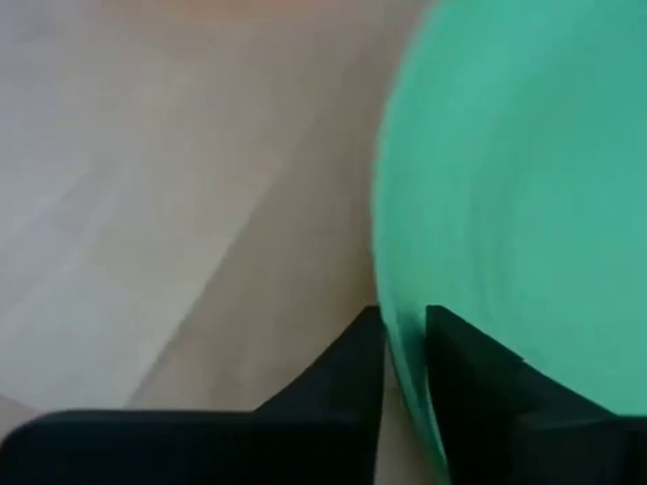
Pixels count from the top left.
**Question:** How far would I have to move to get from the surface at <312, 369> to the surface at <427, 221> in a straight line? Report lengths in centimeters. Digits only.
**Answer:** 6.3

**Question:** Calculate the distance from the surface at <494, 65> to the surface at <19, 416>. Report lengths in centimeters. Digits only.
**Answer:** 14.8

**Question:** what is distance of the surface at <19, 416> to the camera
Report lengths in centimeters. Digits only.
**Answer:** 9.2

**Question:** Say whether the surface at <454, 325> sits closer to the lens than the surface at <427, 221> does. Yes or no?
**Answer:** Yes

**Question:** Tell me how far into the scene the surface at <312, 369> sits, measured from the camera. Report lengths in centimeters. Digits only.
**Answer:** 7.1

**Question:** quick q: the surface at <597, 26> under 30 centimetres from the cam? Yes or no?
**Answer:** Yes

